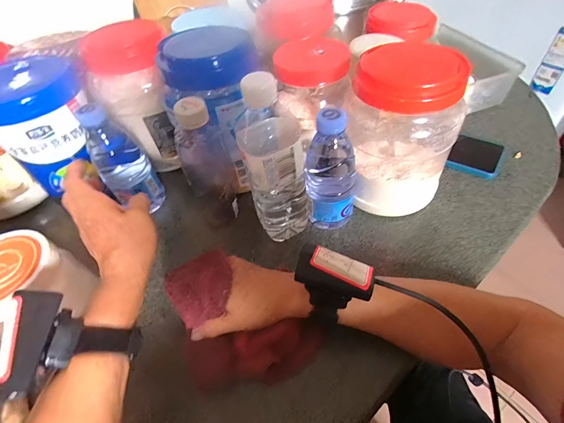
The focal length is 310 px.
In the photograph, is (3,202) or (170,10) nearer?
(3,202)

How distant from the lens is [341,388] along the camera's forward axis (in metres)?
0.30

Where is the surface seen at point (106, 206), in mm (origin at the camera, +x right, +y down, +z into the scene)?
(-166, -5, 302)

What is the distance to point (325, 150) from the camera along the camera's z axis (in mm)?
352

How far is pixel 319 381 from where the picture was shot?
30.8 centimetres

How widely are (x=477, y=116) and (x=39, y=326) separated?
652 mm

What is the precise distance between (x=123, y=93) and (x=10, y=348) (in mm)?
335

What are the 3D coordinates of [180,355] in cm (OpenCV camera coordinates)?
(-10.7, 15.3, 32.9)

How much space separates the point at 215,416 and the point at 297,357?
94mm

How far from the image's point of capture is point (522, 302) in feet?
0.92

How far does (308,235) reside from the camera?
424mm

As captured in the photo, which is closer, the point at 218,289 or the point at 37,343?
the point at 37,343

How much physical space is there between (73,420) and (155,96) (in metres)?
0.38

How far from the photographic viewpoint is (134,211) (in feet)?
1.00

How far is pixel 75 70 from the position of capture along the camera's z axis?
415 mm

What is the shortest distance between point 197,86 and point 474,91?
459mm

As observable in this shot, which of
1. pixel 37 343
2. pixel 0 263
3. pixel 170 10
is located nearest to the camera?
pixel 37 343

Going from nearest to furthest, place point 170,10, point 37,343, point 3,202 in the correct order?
point 37,343 < point 3,202 < point 170,10

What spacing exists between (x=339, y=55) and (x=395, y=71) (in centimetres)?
11.1

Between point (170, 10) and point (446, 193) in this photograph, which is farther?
point (170, 10)

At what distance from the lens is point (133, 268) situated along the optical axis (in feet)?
0.93

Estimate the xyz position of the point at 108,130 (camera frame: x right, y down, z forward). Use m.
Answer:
(-0.214, -0.099, 0.396)

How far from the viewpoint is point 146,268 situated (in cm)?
29.4
